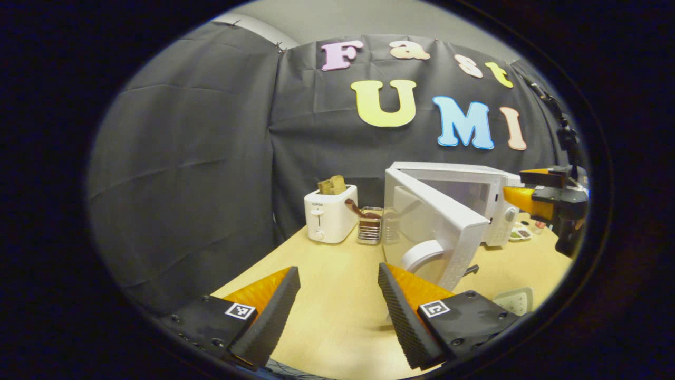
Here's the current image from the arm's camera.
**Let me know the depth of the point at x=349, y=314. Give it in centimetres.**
approximately 26.0 cm

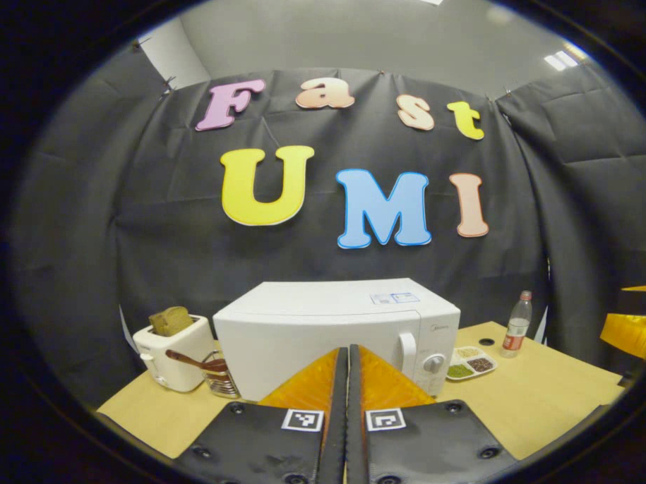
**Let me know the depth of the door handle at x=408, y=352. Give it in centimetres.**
approximately 30.9 cm

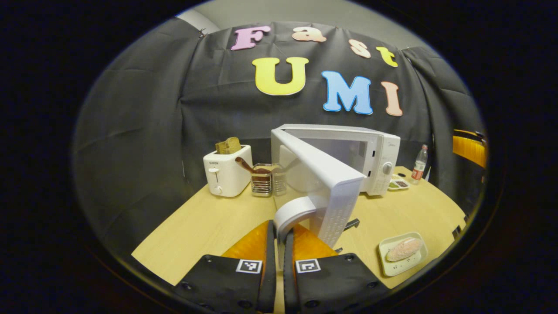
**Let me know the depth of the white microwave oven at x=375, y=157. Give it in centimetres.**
approximately 41.4 cm

